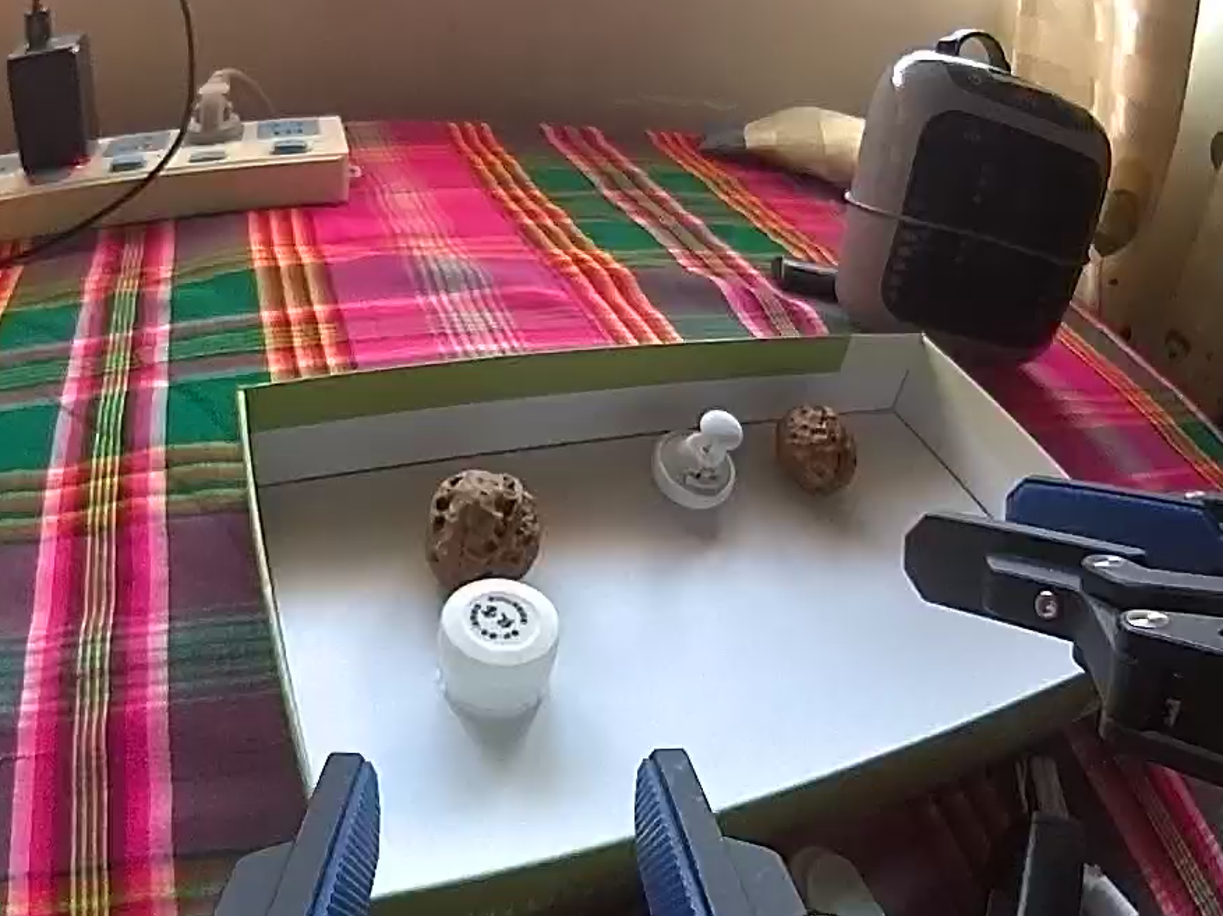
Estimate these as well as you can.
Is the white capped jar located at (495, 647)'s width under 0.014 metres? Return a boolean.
False

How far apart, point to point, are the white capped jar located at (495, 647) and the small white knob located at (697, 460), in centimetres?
Best guess: 9.1 centimetres.

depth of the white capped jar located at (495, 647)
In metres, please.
Close to 0.185 metres.

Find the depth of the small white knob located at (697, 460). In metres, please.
The depth is 0.238 metres.

